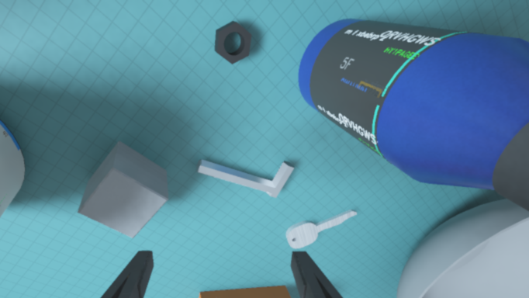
Query: What's the horizontal offset of the cube at <125, 191> from the tool tip in this view?
A. left 4.8 centimeters
B. right 4.8 centimeters
Result: A. left 4.8 centimeters
Query: How far are the fingers' ends from the hex key at <247, 178>?
A. 4.7 centimeters
B. 2.6 centimeters
C. 15.3 centimeters
D. 8.5 centimeters
Result: D. 8.5 centimeters
Query: Range to the key at <311, 230>?
A. 22.9 centimeters
B. 11.7 centimeters
Result: A. 22.9 centimeters
